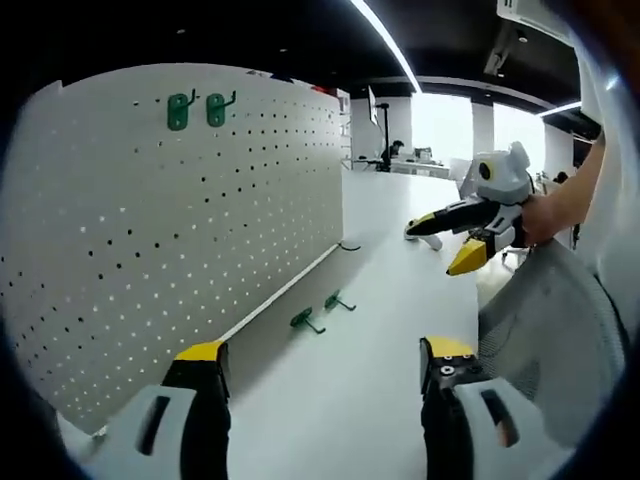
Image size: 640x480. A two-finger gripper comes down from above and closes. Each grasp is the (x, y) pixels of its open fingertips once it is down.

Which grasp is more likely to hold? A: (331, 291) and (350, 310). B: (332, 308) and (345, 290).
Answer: A

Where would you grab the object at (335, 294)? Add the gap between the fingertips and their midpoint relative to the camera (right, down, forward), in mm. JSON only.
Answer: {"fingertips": [[326, 292], [349, 312]], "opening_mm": 65, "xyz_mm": [25, 100, 353]}

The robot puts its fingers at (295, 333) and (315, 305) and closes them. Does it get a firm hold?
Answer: No

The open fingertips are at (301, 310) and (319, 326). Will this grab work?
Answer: Yes

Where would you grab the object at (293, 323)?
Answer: [[296, 309], [316, 333]]

